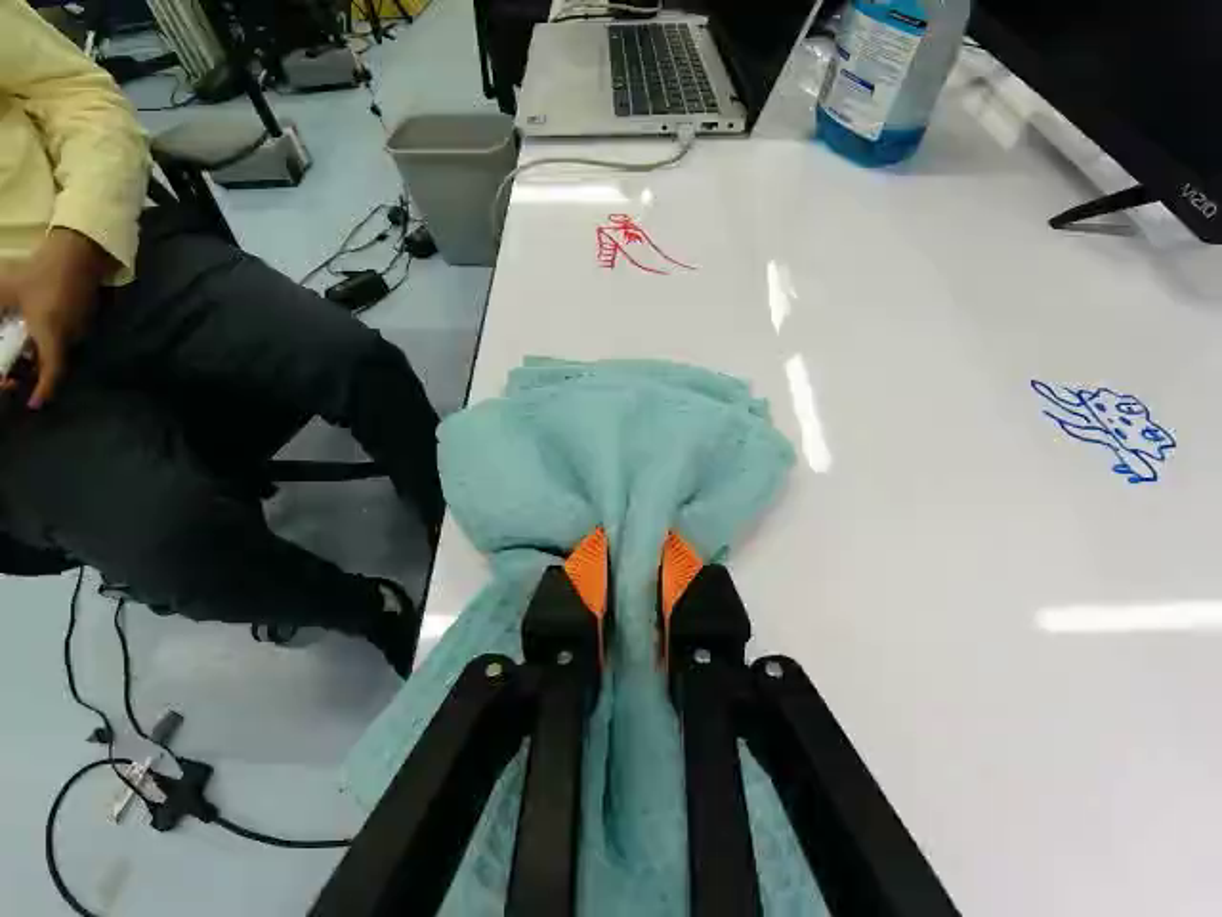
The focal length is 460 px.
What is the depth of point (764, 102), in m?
0.417
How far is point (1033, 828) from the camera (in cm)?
15.9
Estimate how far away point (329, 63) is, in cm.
241.2
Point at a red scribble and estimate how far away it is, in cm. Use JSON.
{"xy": [634, 234], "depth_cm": 35.6}
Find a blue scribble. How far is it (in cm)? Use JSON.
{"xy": [1108, 426], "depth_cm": 25.6}
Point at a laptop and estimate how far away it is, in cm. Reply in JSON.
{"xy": [640, 79], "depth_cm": 48.5}
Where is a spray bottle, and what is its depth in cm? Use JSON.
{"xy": [883, 79], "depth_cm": 36.0}
